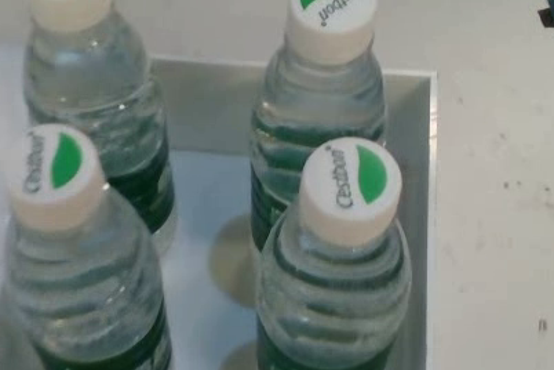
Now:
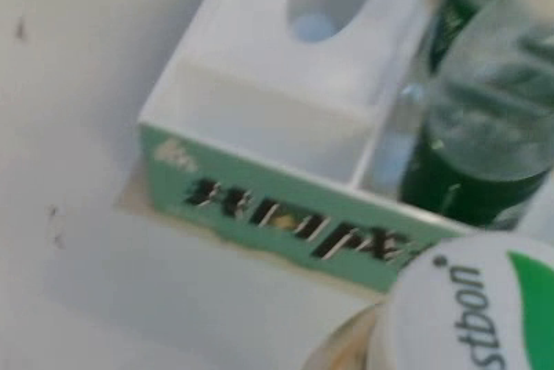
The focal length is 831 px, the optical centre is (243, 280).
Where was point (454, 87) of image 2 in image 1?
[13, 292]
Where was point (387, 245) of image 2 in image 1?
out of view
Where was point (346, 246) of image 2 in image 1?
out of view
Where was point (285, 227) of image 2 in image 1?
out of view
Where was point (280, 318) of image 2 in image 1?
out of view
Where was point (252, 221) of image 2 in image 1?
out of view
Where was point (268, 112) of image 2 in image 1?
out of view
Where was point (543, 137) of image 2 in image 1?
[118, 319]
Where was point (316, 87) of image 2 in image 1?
out of view
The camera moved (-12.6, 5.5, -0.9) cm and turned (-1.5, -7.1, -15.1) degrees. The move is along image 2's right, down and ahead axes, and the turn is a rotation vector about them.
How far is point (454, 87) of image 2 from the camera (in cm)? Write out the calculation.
In image 1: (13, 292)
Lens distortion: small
Corrected for the turn = (13, 292) rotated by (1.5, 7.1, 15.1) degrees = (127, 225)
Shift in x = 127 - 454 = -327 px
Pixels from centre = 127 - 243 = -116 px
Depth = (focal length * move right - pixels from centre * move ahead) / shift = (831 * (-12.6) - (-116) * (-0.9)) / (-327) = (-10470.6 - 104.4) / (-327) = -10575 / (-327) = 32.3 cm
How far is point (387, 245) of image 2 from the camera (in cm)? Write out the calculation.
In image 1: out of view, so can't triangulate
Depth by eye ≈ 39.1 cm
